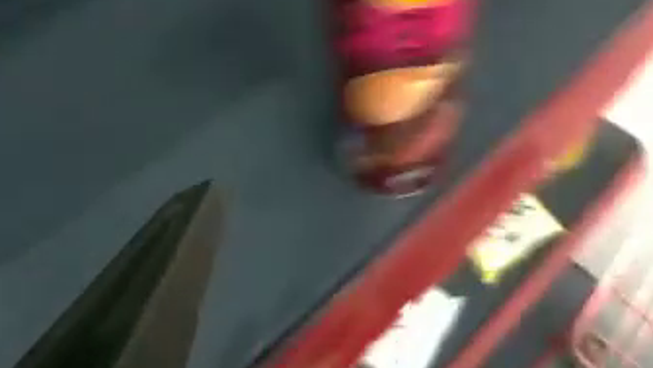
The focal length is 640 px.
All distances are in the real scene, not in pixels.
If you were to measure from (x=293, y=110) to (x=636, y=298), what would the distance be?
1083 mm

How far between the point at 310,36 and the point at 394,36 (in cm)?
14.3

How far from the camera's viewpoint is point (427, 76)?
0.31 metres

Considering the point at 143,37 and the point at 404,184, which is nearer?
the point at 404,184

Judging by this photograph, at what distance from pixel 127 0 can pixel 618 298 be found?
3.547ft

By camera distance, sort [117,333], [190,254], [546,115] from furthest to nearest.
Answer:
[546,115] → [190,254] → [117,333]

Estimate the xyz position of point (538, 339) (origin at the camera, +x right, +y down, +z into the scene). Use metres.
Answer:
(0.381, 0.282, 1.077)

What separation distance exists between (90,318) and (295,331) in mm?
226

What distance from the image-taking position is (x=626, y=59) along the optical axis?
414 millimetres

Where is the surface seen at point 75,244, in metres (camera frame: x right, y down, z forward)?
(-0.130, 0.033, 0.355)

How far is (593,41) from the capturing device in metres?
0.40

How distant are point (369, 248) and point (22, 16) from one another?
0.962ft

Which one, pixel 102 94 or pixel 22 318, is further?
pixel 102 94

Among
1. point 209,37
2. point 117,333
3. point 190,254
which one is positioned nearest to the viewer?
point 117,333

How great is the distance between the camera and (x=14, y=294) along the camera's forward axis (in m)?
0.34

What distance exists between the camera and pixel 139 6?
1.534 ft

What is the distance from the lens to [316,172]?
364 mm

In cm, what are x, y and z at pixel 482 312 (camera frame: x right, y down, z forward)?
(18.8, 15.7, 73.8)

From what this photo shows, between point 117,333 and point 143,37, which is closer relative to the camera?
point 117,333

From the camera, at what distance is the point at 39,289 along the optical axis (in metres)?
0.34

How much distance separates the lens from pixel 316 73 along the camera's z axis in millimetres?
412

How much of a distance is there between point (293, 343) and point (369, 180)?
0.10 meters

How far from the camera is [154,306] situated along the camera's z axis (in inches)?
3.81
